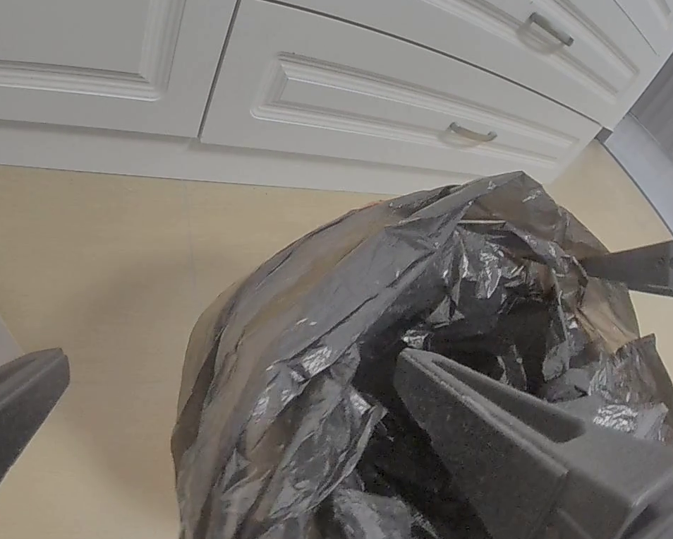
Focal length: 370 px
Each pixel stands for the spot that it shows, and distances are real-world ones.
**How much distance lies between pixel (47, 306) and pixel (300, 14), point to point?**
37.7cm

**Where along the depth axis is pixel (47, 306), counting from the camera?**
28.6cm

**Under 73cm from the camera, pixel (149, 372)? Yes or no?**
Yes

